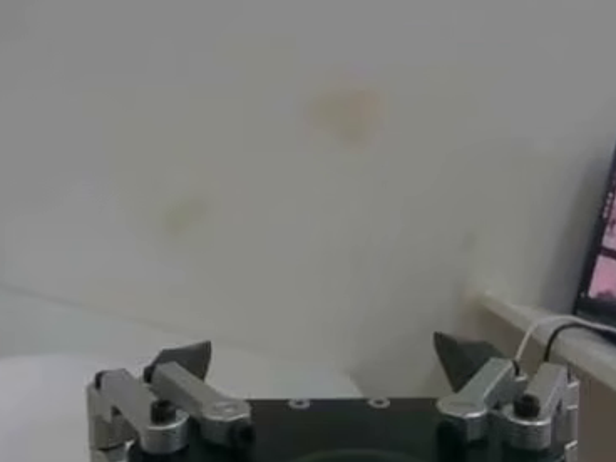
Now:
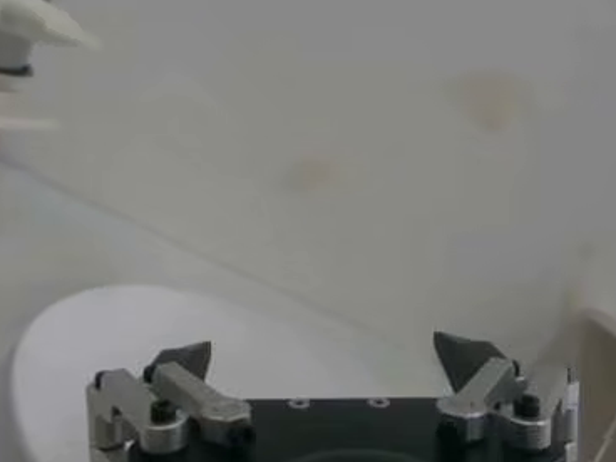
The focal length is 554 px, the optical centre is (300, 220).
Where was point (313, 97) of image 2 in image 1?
[180, 138]
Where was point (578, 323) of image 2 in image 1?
[472, 311]
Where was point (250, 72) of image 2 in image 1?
[112, 123]
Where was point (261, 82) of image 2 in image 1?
[125, 131]
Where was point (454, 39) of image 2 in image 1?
[306, 63]
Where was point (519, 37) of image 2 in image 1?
[366, 53]
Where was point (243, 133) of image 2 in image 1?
[115, 183]
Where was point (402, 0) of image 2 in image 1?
[250, 34]
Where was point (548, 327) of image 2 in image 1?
[445, 319]
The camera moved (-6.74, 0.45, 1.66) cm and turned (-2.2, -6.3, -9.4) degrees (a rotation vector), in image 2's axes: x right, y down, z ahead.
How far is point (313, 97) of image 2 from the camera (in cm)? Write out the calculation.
In image 1: (180, 138)
Lens distortion: small
Corrected for the turn = (180, 138) rotated by (2.2, 6.3, 9.4) degrees = (258, 104)
Parallax in x = 258 - 313 = -55 px
Pixels from centre = 258 - 300 = -42 px
Depth = (focal length × move right - pixels from centre × move ahead) / parallax = (554 × (-6.74) - (-42) × 1.66) / (-55) = (-3733.96 - (-69.72)) / (-55) = -3664.24 / (-55) = 66.6 cm
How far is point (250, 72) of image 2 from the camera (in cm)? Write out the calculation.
In image 1: (112, 123)
Lens distortion: small
Corrected for the turn = (112, 123) rotated by (2.2, 6.3, 9.4) degrees = (196, 80)
Parallax in x = 196 - 250 = -54 px
Pixels from centre = 196 - 300 = -104 px
Depth = (focal length × move right - pixels from centre × move ahead) / parallax = (554 × (-6.74) - (-104) × 1.66) / (-54) = (-3733.96 - (-172.64)) / (-54) = -3561.32 / (-54) = 66.0 cm
